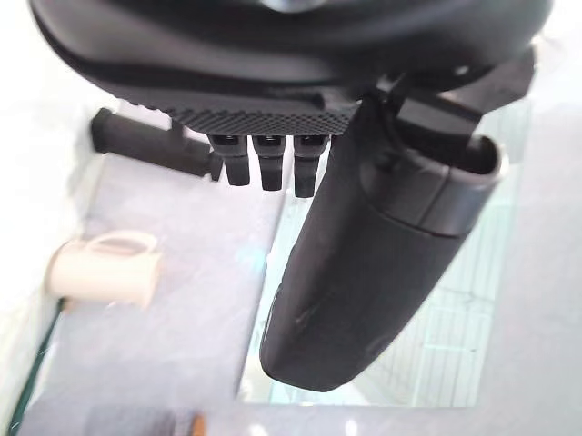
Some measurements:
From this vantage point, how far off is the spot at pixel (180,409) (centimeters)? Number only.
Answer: 44.0
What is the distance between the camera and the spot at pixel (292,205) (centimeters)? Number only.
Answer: 49.6
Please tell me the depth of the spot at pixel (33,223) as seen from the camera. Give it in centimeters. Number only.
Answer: 28.6
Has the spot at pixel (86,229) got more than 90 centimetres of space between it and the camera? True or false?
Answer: False
